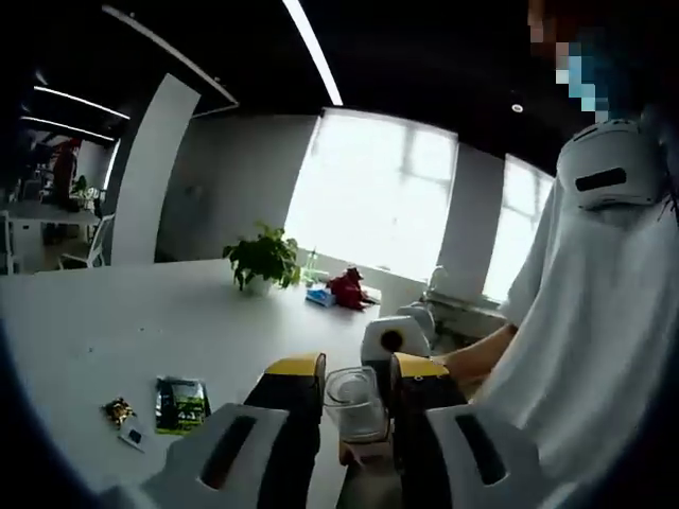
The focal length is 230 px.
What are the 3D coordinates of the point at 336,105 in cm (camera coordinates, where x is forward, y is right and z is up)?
(242.2, -8.9, 190.7)

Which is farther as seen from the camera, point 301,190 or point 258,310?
point 301,190

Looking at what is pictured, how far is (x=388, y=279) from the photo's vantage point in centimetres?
235.8

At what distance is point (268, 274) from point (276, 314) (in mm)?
188

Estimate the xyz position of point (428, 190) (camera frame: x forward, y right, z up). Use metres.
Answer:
(2.339, 0.951, 0.722)

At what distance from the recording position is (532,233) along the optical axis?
207.0cm

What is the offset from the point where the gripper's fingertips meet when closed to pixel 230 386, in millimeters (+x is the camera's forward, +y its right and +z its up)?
(273, -254, -250)

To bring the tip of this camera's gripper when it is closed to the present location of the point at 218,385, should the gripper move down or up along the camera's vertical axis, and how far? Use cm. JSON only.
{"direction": "down", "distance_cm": 24.4}

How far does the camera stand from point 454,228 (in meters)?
2.245

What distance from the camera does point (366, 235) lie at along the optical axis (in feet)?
8.150

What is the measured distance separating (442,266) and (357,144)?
5.664ft

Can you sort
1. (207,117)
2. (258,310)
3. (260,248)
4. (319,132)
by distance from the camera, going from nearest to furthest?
(258,310) < (260,248) < (319,132) < (207,117)

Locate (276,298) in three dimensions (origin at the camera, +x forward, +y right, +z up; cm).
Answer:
(108.6, -34.1, -22.4)

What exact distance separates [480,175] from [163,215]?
15.323ft

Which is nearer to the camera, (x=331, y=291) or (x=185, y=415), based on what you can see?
(x=185, y=415)

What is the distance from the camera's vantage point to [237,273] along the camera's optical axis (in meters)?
0.949

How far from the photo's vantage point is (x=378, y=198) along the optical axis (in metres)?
2.446

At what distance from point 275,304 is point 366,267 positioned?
59.68 inches

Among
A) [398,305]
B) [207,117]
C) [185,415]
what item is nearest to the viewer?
[185,415]

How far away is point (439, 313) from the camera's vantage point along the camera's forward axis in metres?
2.039

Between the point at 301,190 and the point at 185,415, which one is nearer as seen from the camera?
the point at 185,415

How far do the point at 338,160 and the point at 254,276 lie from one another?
1988 millimetres

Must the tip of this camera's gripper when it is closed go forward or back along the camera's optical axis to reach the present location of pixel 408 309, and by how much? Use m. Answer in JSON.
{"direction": "forward", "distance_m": 0.143}

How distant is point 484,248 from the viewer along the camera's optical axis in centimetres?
218.5

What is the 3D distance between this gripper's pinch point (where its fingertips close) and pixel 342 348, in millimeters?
698

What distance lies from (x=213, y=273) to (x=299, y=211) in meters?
1.594

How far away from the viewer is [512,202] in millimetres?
2105
